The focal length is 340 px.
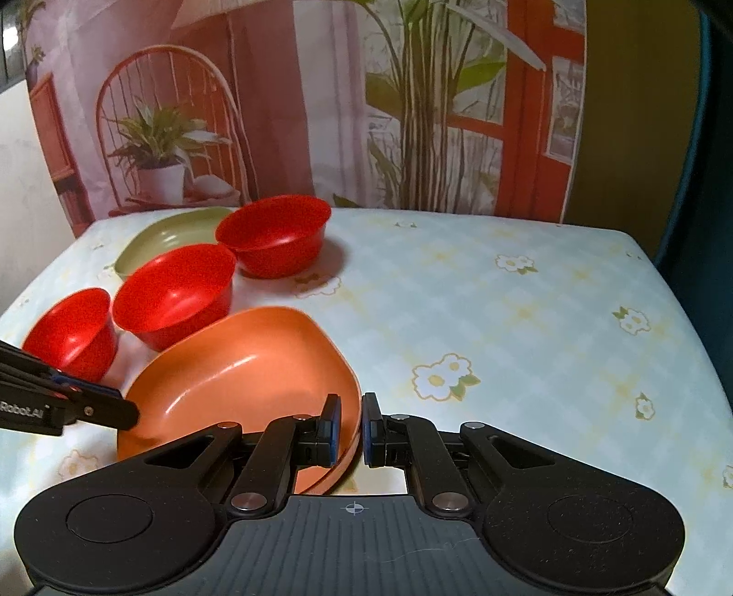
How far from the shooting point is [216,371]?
0.692ft

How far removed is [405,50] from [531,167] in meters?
0.231

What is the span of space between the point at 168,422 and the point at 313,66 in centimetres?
46.8

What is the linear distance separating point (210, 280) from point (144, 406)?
14.6 cm

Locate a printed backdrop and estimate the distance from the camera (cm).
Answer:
[320, 92], 41.1 cm

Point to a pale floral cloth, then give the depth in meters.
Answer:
(504, 321), 0.264 meters

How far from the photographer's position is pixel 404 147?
0.436m

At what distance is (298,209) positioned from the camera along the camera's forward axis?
0.360m

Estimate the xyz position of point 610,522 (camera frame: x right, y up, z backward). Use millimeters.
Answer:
(46, -36, -40)

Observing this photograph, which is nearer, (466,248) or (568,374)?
(568,374)

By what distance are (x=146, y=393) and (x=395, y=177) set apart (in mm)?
433

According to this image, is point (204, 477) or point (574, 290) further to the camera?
point (574, 290)

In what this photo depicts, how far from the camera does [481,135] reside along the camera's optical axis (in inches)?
15.24

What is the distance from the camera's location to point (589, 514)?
0.144 ft

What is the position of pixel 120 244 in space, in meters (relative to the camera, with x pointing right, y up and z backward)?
(-0.373, 0.122, -0.445)

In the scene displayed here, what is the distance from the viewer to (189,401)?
0.648ft

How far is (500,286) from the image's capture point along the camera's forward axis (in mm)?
299

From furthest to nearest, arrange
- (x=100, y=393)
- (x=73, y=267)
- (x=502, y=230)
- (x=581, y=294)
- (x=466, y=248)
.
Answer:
(x=73, y=267) → (x=502, y=230) → (x=466, y=248) → (x=581, y=294) → (x=100, y=393)

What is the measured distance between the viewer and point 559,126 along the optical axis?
0.340 m
